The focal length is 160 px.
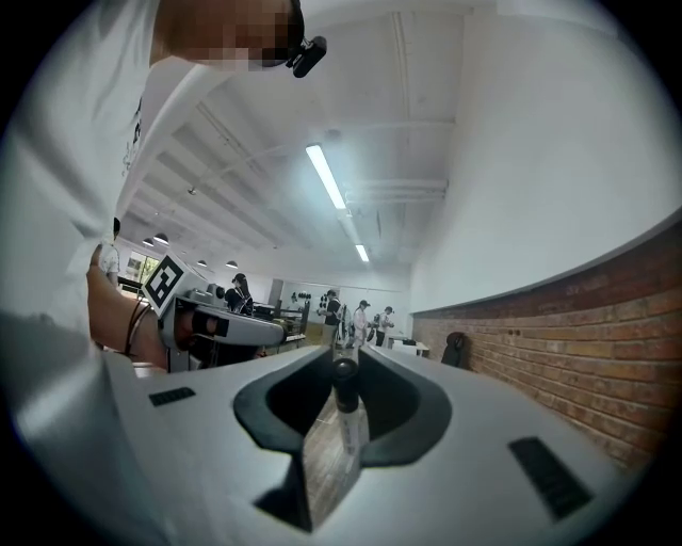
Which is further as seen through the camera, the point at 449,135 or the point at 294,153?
the point at 294,153

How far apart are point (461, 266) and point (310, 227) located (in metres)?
3.796

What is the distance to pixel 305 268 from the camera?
553.0 cm

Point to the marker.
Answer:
(344,403)

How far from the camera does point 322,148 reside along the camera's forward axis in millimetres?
1571

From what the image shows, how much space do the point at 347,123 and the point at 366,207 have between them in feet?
4.517

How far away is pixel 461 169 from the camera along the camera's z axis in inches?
45.96

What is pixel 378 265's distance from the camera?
5.163m

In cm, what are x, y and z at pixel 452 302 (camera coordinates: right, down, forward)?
(110.3, 33.7, 145.3)

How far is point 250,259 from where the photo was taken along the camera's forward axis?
5.904 m

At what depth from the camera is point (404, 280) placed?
16.203ft

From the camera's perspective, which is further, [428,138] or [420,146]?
[420,146]

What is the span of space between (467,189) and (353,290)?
4.351m

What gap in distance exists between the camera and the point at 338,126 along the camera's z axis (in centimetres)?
157.8

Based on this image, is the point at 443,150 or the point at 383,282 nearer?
the point at 443,150

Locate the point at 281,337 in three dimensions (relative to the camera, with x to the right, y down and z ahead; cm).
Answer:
(-7.6, 8.3, 18.0)

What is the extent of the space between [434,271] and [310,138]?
8.526ft

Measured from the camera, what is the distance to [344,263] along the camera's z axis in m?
5.349
